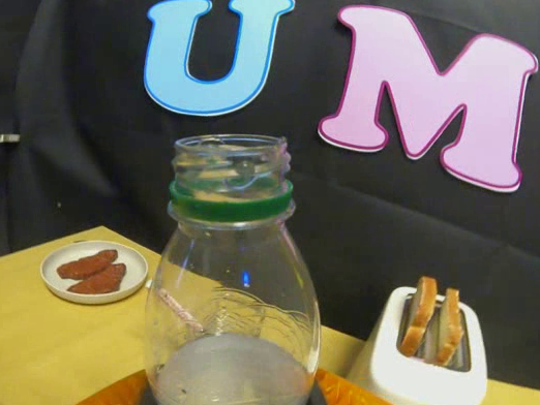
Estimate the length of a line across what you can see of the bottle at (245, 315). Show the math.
Real span ≈ 5.3 cm
Endpoints: (146, 315), (318, 315)
Span in the image = 318 - 146 = 172 px
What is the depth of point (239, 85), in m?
0.553
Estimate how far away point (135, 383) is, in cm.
12.3
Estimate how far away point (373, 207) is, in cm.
51.1
